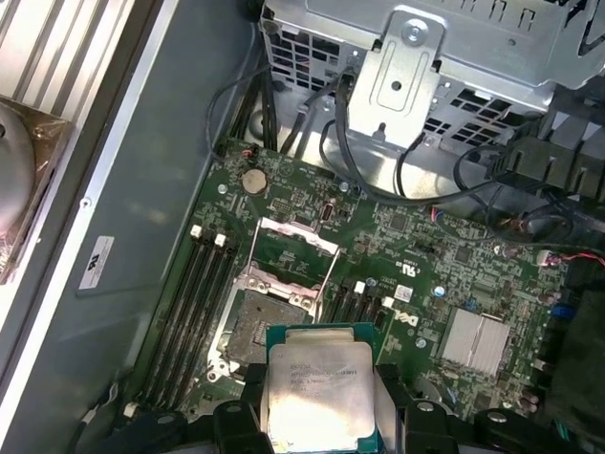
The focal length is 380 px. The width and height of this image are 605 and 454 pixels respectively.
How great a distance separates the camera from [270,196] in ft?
1.032

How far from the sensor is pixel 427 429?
0.318 feet

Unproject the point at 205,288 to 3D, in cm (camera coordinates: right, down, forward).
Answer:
(-7.8, 4.9, 30.5)

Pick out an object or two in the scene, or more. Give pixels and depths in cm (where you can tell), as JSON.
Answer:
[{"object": "green motherboard", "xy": [427, 275], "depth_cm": 30.7}, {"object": "cpu cover", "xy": [300, 236]}]

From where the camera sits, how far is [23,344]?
0.161m

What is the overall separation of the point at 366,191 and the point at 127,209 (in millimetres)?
169

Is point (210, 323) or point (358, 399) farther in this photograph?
point (210, 323)

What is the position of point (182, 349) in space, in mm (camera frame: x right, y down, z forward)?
(-96, 98, 301)

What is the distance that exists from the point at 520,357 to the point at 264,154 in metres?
0.265

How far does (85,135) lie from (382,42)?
0.596 ft

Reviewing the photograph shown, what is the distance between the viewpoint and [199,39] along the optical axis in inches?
8.53

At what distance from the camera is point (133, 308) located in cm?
27.0

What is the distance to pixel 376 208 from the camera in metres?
0.312

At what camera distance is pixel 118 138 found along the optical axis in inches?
6.61

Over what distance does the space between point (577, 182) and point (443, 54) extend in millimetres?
117

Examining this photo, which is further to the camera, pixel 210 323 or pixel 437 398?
pixel 210 323

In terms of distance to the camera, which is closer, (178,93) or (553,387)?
(178,93)

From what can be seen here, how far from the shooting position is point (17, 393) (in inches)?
6.27
